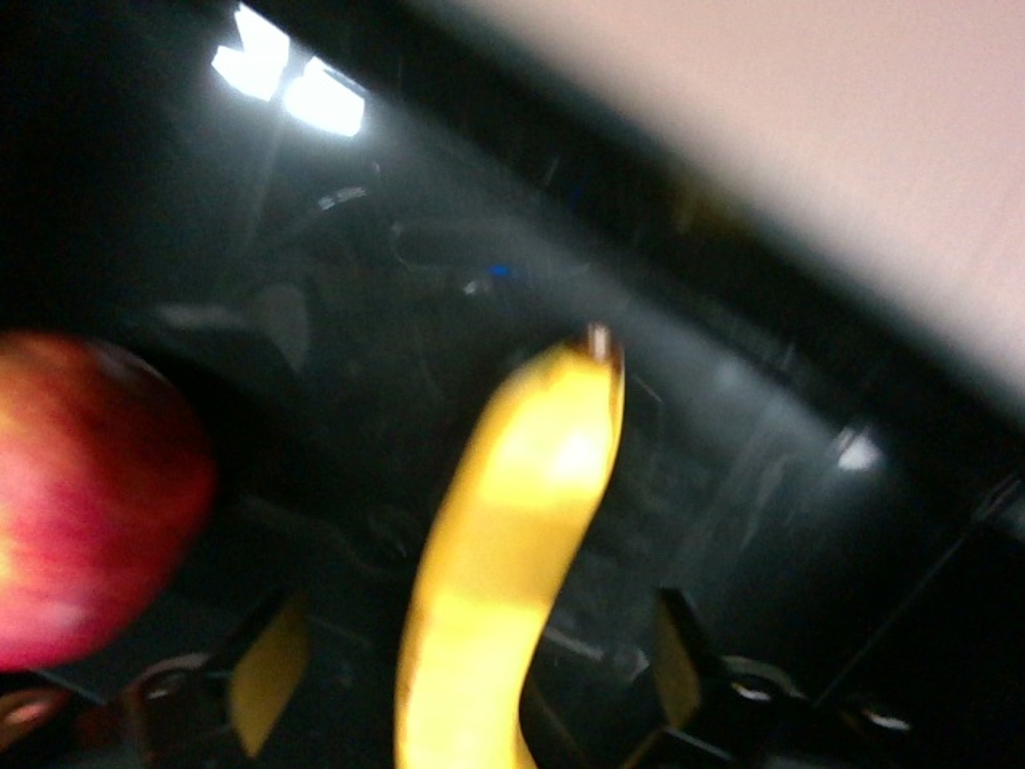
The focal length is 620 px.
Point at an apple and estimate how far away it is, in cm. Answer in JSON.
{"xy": [108, 473], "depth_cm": 13.3}
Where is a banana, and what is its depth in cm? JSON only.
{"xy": [521, 500], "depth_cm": 14.8}
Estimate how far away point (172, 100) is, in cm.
16.9
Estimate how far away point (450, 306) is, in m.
0.180
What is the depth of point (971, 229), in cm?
17.2
